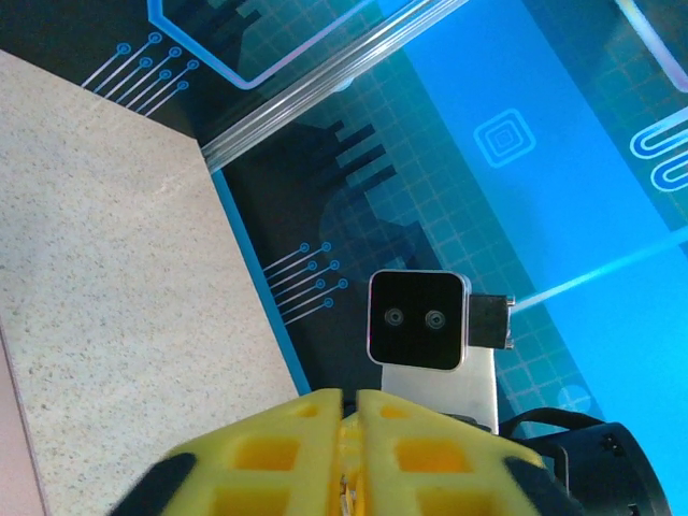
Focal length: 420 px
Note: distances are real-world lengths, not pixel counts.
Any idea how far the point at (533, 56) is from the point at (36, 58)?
0.695 m.
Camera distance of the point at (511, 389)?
0.633 m.
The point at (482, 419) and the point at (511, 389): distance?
0.510 m.
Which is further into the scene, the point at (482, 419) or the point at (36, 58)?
The point at (36, 58).
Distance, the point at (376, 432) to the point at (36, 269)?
0.439 m.
